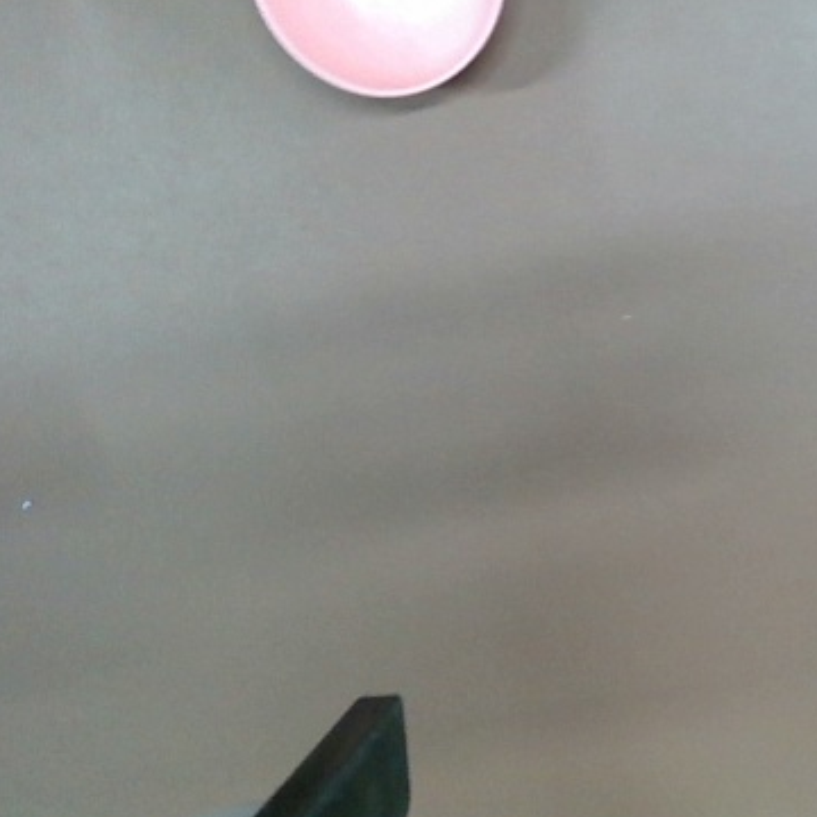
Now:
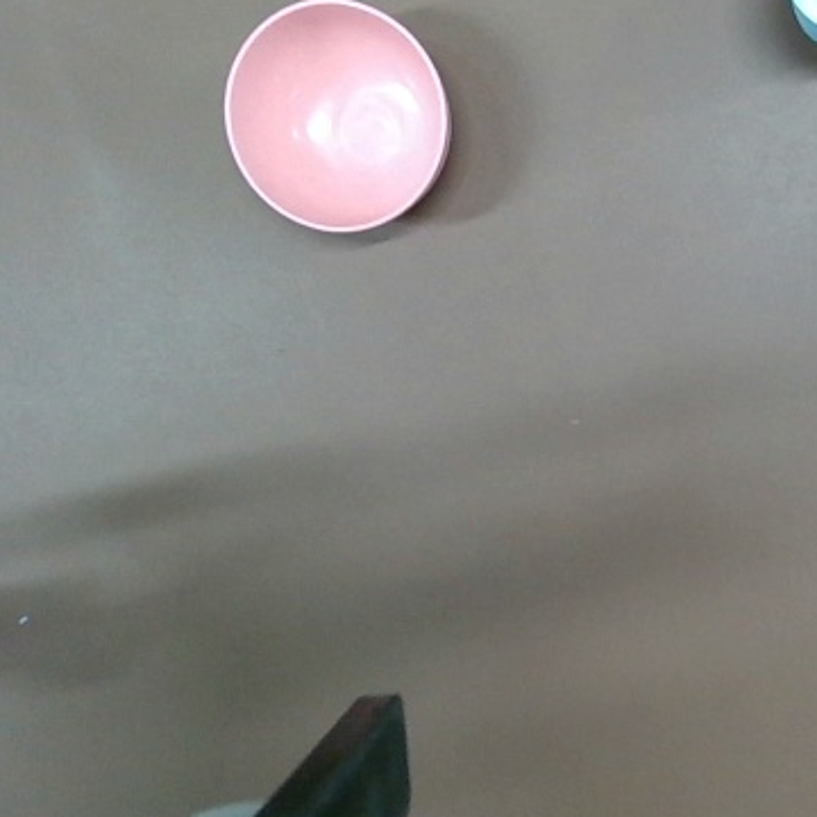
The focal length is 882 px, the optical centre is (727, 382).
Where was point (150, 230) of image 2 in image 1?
[154, 83]
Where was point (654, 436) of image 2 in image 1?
[711, 336]
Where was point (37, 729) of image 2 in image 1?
[46, 616]
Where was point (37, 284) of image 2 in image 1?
[23, 139]
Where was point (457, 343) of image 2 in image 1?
[501, 227]
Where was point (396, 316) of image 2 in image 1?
[434, 194]
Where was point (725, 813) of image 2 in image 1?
[760, 716]
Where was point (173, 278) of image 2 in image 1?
[181, 139]
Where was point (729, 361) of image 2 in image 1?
[796, 259]
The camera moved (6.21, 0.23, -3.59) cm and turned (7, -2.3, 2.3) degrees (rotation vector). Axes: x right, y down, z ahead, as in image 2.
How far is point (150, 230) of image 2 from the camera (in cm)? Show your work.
Match in image 1: (154, 83)
Lens distortion: small
Without the rotation = (154, 83) rotated by (-7, 2.3, -2.3) degrees = (211, 226)
Parallax in x = 211 - 150 = 61 px
Pixels from centre = 211 - 727 = -516 px
Depth = (focal length · move right - pixels from centre · move ahead) / parallax = (882 · 6.21 - (-516) · (-3.59)) / 61 = (5477.22 - 1852.44) / 61 = 3624.78 / 61 = 59.4 cm
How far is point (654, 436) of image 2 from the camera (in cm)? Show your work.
Match in image 1: (711, 336)
Lens distortion: small
Without the rotation = (711, 336) rotated by (-7, 2.3, -2.3) degrees = (747, 444)
Parallax in x = 747 - 654 = 93 px
Pixels from centre = 747 - 727 = 20 px
Depth = (focal length · move right - pixels from centre · move ahead) / parallax = (882 · 6.21 - 20 · (-3.59)) / 93 = (5477.22 - (-71.8)) / 93 = 5549.02 / 93 = 59.7 cm
